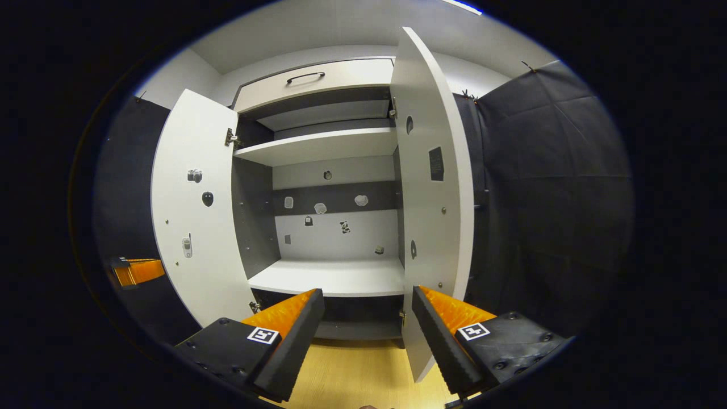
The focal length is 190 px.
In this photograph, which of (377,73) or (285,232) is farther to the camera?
(285,232)

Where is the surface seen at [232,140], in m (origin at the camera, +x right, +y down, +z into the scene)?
(-0.397, -0.235, 0.398)

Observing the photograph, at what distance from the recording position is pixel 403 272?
1.777 feet

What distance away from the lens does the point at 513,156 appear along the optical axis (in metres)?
0.703

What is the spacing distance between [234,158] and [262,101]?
217 millimetres

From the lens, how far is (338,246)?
2.337 feet

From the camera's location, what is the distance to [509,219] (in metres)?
0.770

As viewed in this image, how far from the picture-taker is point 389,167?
26.73 inches

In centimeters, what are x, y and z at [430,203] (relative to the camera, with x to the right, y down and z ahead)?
(8.4, -0.8, 21.9)

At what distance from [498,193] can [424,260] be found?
92.6 centimetres

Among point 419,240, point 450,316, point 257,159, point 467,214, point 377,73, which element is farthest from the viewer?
point 257,159

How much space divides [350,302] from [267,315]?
65.5cm

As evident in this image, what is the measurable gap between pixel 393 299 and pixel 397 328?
17.2 centimetres

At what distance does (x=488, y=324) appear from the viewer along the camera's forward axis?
61 mm

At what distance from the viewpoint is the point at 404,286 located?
0.415 meters

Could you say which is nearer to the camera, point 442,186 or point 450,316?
point 450,316

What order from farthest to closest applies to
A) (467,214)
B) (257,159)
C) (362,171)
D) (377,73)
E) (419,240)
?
(362,171) > (257,159) > (377,73) > (419,240) > (467,214)

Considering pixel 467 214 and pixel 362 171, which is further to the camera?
pixel 362 171

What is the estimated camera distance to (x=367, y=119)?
0.664m

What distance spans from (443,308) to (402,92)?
371 mm

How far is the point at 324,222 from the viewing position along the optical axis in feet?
2.319

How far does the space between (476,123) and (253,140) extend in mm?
1255

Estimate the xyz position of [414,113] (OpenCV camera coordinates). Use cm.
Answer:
(7.6, -16.3, 23.2)
